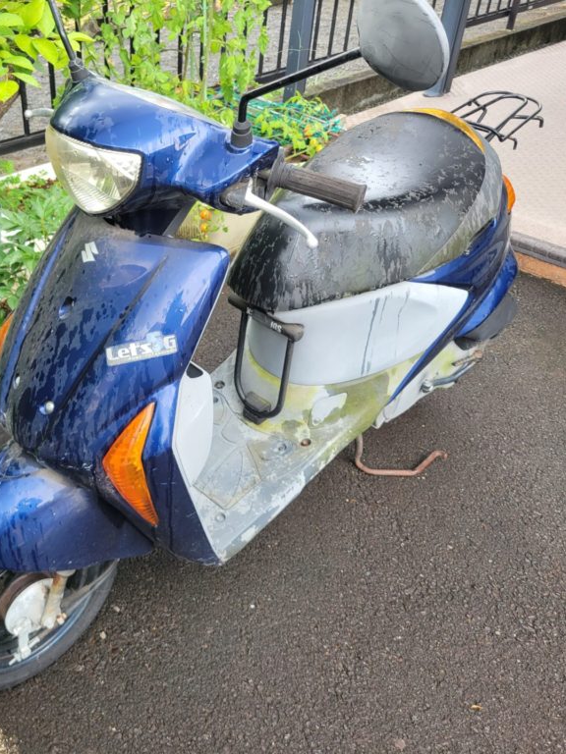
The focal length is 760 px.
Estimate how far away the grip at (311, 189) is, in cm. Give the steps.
Opposite edges: (269, 171), (363, 200)
True size ≈ 11.8 cm
Size in the image = √((363 - 269)² + (200 - 171)²) = 98 px
Depth = focal length × true size / size in the image = 760 × 11.8 / 98 = 91.5 cm
